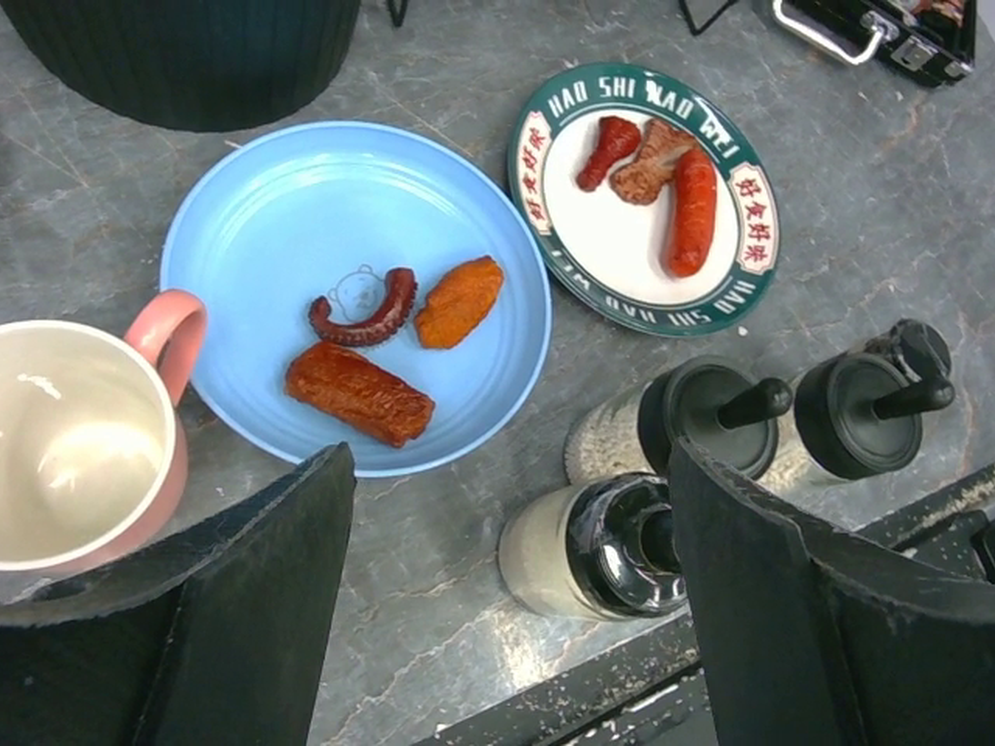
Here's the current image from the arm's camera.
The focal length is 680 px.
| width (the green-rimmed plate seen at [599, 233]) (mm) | 198 |
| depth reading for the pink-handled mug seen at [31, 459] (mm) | 281 |
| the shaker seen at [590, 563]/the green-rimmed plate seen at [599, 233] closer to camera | shaker |
